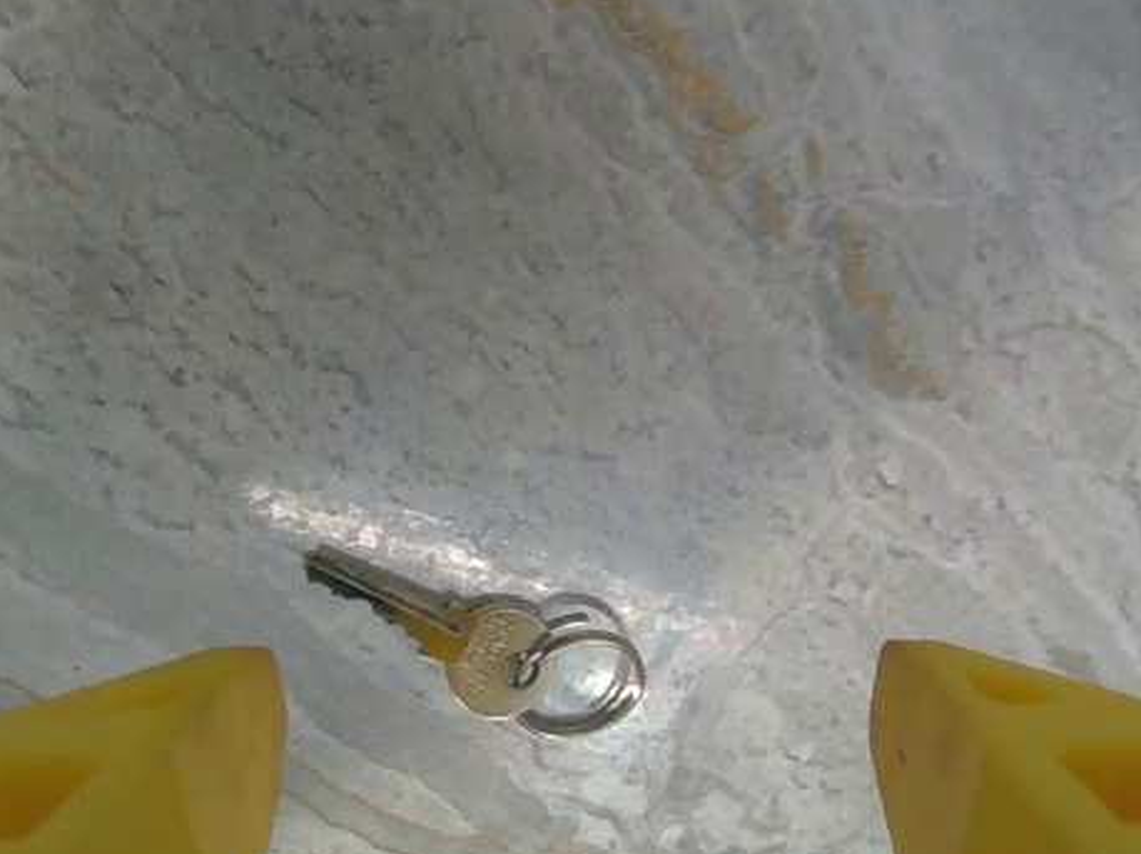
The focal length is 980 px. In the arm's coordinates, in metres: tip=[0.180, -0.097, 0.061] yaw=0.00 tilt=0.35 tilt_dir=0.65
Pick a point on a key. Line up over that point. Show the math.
Key: pixel (462, 631)
Spot straight below the gripper: (478, 503)
Gap right in the picture ≈ -0.003 m
Gap up in the picture ≈ -0.020 m
Picture right, in the arm's axes = (cos(yaw), sin(yaw)) = (cos(0.00), sin(0.00)) = (1.000, 0.000)
Picture up, in the arm's axes = (-sin(yaw), cos(yaw)) = (0.000, 1.000)
Move = gap right × picture right + gap up × picture up = -0.003 × (1.000, 0.000) + (-0.020) × (0.000, 1.000) = (-0.003, -0.020) m
Goal = tip + move = (0.180, -0.097) + (-0.003, -0.020) = (0.177, -0.117) m
Length of the move = √((-0.003)² + (-0.020)²) = 0.02022 m
Lined up before moving (within 0.02 m)? 0.02022 ≥ 0.02, so no
